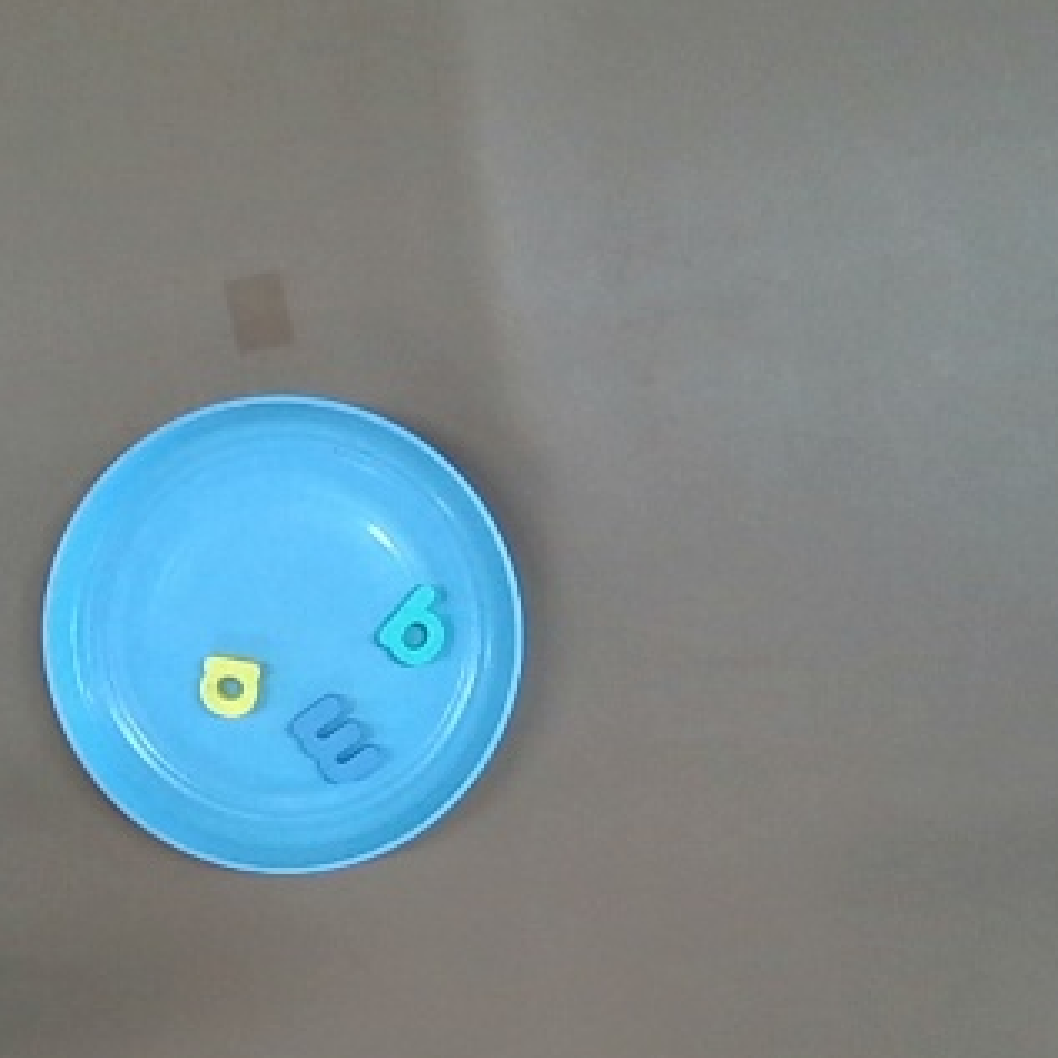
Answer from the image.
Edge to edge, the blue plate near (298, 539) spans 20 centimeters.
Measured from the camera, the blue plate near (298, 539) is 55 centimeters away.
